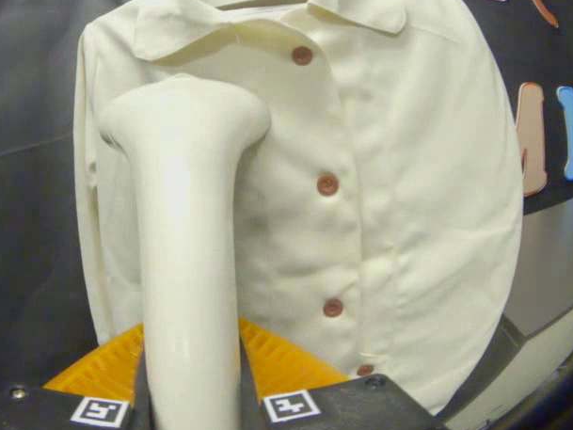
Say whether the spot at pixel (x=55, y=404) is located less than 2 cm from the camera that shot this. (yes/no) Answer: No
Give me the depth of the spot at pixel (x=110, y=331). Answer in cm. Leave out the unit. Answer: 24.2
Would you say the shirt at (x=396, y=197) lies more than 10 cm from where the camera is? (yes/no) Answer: Yes
